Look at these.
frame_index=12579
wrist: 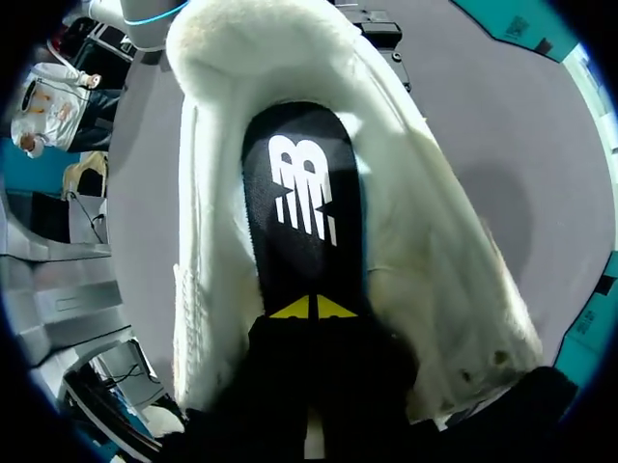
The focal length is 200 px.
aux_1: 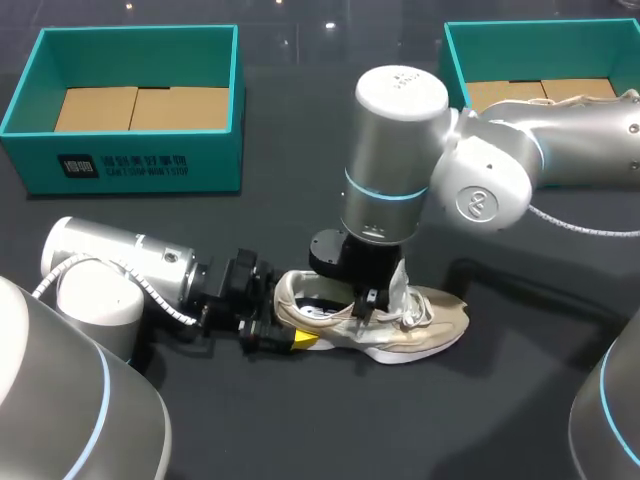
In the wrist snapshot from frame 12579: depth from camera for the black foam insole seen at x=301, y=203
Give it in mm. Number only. 99
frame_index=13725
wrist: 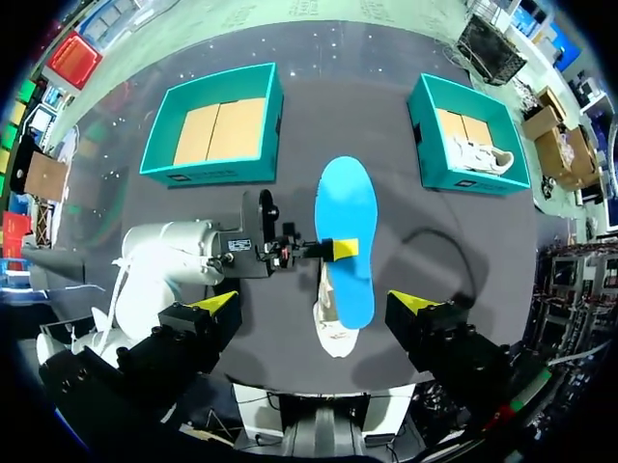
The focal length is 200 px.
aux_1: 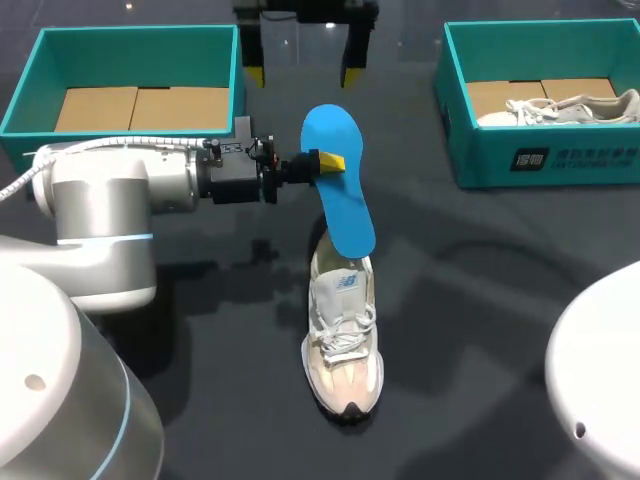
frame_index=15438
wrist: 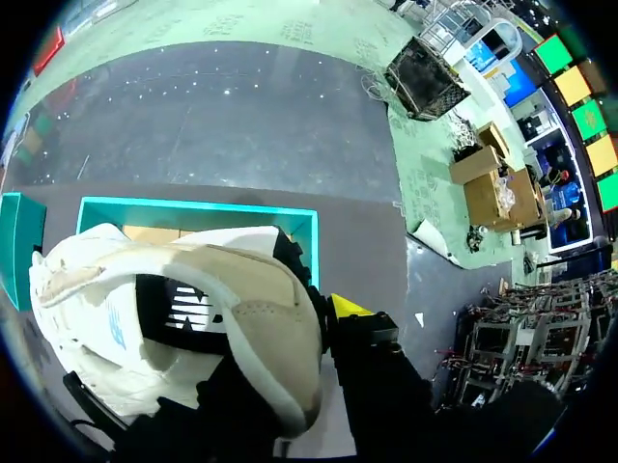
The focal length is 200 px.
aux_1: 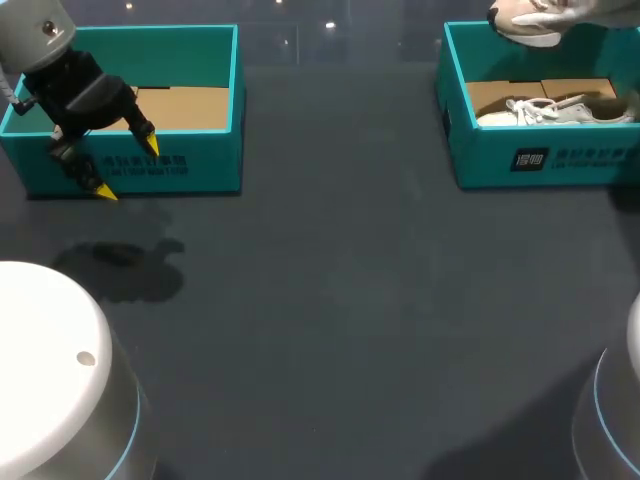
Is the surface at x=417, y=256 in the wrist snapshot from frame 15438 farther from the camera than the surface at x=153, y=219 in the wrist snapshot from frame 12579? yes
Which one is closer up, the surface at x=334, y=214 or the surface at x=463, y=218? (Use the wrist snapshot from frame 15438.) surface at x=334, y=214
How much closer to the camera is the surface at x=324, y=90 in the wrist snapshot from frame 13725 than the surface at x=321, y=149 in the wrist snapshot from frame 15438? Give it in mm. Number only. 787
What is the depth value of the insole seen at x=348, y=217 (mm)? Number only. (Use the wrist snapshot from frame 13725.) 274
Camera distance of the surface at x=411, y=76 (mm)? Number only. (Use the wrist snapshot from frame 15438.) 1511
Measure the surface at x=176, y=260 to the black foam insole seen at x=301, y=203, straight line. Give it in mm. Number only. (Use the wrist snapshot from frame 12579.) 149
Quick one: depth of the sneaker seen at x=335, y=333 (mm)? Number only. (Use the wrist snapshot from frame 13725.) 392
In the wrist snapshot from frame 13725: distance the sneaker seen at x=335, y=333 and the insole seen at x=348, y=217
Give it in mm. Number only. 271
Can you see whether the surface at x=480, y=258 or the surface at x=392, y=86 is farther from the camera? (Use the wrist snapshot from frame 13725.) surface at x=392, y=86
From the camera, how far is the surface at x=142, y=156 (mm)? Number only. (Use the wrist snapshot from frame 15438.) 951
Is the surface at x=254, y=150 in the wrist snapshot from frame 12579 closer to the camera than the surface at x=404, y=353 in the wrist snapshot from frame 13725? yes
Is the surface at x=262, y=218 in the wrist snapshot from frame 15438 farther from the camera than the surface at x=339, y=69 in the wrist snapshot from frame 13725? no
